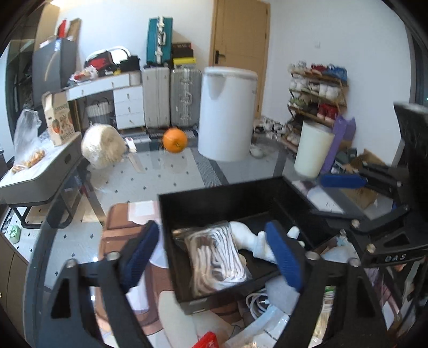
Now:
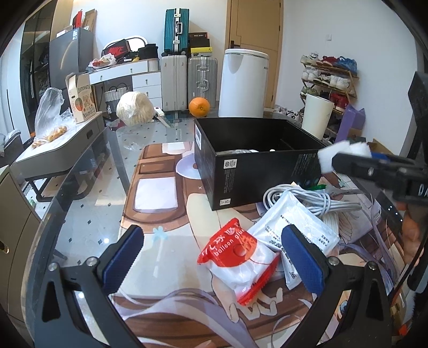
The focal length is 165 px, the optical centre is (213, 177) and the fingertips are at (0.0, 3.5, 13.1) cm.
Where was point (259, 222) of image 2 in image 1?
[238, 333]
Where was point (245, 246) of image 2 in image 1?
out of view
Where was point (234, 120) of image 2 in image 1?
[210, 190]
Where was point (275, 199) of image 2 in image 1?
[259, 306]
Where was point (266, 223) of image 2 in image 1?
[246, 338]
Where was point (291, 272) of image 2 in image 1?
out of view
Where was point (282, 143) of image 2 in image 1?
[275, 204]
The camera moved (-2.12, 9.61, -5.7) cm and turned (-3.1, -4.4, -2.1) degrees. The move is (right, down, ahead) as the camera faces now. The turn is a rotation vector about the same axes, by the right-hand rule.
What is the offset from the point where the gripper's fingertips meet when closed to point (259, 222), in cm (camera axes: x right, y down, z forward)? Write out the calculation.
In image 1: (238, 333)
Lens distortion: too large to triangulate
Depth by eye: about 16.0 cm
Right of the camera: about 4.7 cm
Down from the camera: about 4.5 cm
From the fingertips = (right, down, depth) - fingertips = (4.7, 4.5, 16.0) - (0.0, 3.5, 13.1) = (4.7, 1.0, 2.9) cm
Would the fingertips close on that exact spot? no
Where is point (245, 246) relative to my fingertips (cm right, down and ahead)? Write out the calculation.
In image 1: out of view, so can't triangulate
Depth by eye: about 13.2 cm
Right of the camera: about 2.8 cm
Down from the camera: about 6.0 cm
From the fingertips = (right, down, depth) - fingertips = (2.8, 6.0, 13.2) - (0.0, 3.5, 13.1) = (2.8, 2.5, 0.1) cm
Would the fingertips close on that exact spot? no
